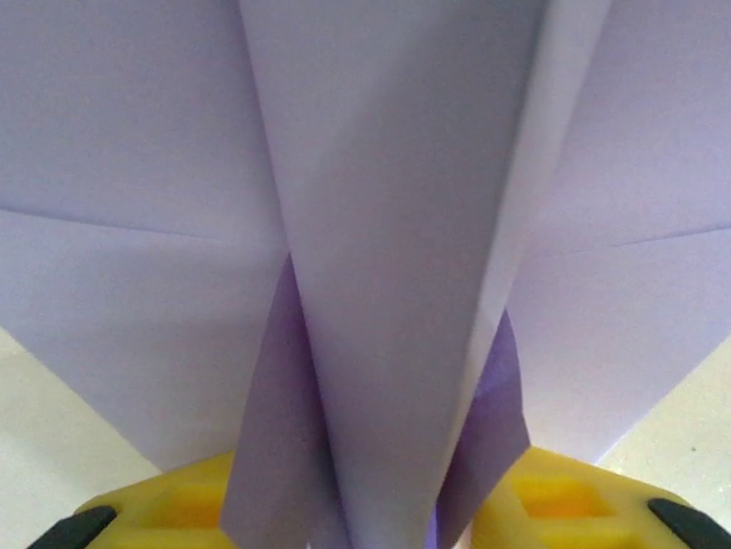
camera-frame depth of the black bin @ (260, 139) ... Black bin not found.
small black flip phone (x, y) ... Small black flip phone not visible.
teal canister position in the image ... No teal canister in this image.
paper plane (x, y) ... (383, 282)
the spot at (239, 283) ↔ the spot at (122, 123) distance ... 3 cm.
